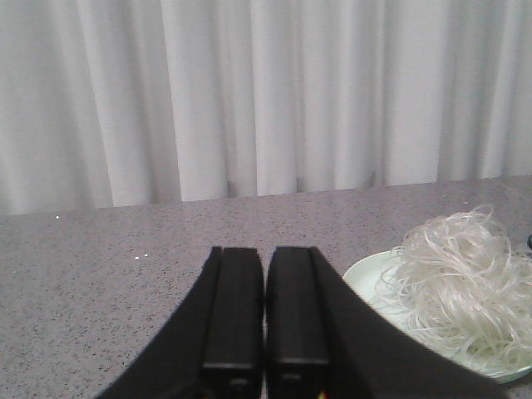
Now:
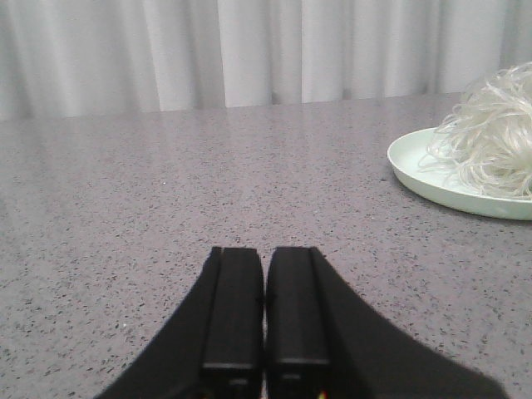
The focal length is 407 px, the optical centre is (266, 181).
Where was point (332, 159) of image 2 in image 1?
hidden
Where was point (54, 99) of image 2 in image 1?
[0, 197]
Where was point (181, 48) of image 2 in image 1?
[135, 146]
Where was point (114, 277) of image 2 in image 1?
out of view
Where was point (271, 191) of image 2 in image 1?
hidden
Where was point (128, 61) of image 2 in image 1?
[80, 157]
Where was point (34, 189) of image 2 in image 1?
out of view
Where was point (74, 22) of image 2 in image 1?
[22, 123]
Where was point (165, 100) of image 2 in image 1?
[119, 197]
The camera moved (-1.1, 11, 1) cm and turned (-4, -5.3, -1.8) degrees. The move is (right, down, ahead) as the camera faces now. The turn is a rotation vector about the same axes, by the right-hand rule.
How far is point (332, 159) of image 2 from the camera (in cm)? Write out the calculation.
Match in image 1: hidden, so can't triangulate
Depth by eye ≈ 43.9 cm
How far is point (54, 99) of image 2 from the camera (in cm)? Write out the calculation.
Match in image 1: (0, 197)
Lens distortion: small
Without the rotation = (0, 197) rotated by (4, 5.3, 1.8) degrees = (51, 161)
Disparity in y = 161 − 99 = 62 px
Pixels from centre = 161 − 181 = -20 px
Depth = (focal length × move down − pixels from centre × move ahead) ÷ disparity = (407 × 11 − (-20) × 1) ÷ 62 = (4477 − (-20)) ÷ 62 = 4497 ÷ 62 = 72.5 cm
